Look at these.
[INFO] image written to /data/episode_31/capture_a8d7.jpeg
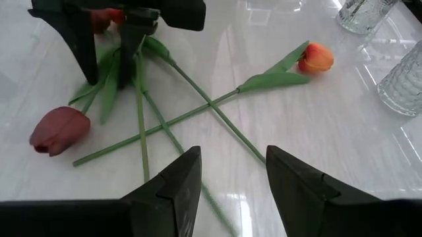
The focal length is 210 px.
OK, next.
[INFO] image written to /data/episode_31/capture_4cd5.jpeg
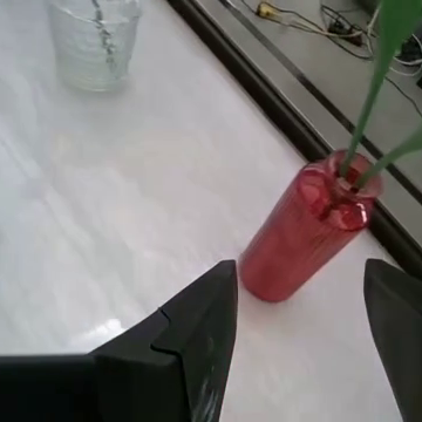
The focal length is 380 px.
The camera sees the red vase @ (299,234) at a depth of 8.7 in.
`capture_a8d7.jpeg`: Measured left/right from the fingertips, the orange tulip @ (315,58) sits 4.6 in to the right.
